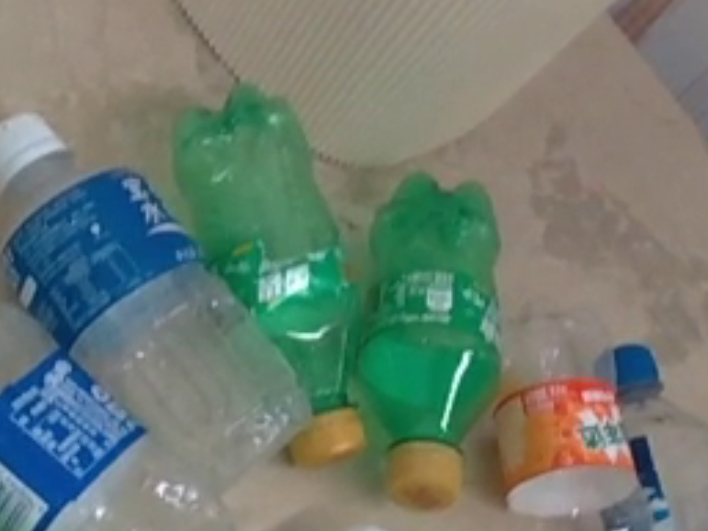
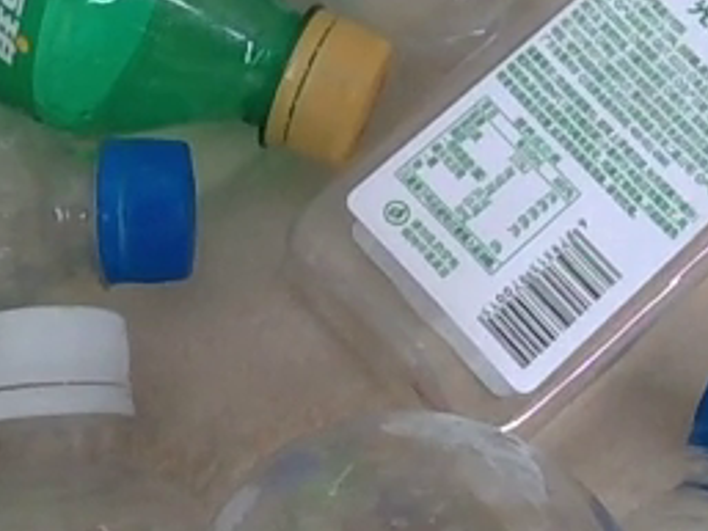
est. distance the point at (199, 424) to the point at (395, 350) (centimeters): 4.8
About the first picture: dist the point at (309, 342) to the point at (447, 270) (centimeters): 7.7
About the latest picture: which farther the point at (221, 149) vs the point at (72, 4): point at (221, 149)
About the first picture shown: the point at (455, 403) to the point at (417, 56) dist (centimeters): 16.2
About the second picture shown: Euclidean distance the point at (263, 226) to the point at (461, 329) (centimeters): 6.5
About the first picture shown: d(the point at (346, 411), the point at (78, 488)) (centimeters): 12.9
